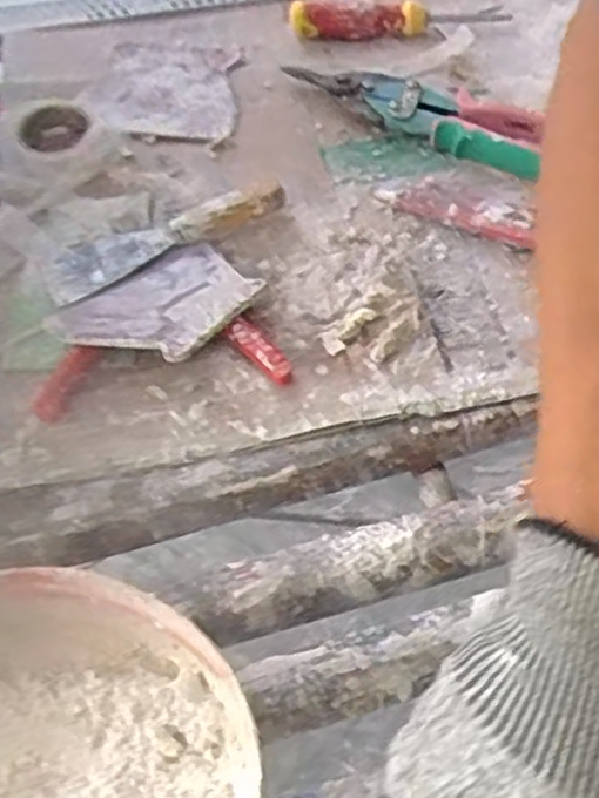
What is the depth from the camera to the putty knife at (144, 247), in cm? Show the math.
Opposite edges: (47, 285), (283, 191)
True size parallel to the image plane ≈ 16.9 cm
Size in the image = sqrt((283 - 47)^2 + (285 - 191)^2) = 254 px
Focal length ≈ 870 px
Distance = focal length * true size / size in the image = 870 * 16.9 / 254 = 57.9 cm
